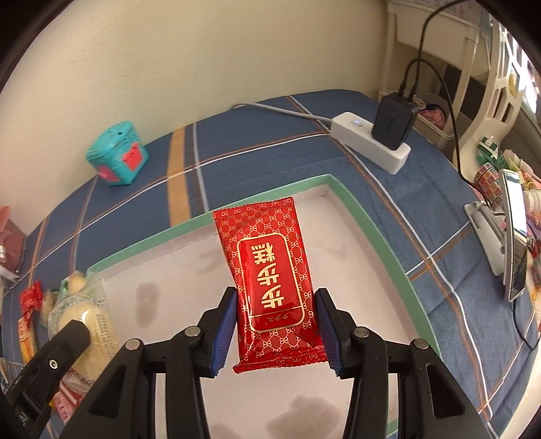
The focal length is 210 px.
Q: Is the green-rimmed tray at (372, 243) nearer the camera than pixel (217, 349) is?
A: No.
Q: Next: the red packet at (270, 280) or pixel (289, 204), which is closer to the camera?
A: The red packet at (270, 280).
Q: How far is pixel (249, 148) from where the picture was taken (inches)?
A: 10.5 in.
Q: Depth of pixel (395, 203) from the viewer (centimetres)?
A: 20.9 cm.
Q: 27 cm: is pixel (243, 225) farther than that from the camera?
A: No.
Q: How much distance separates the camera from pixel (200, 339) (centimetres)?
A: 7.1 cm.
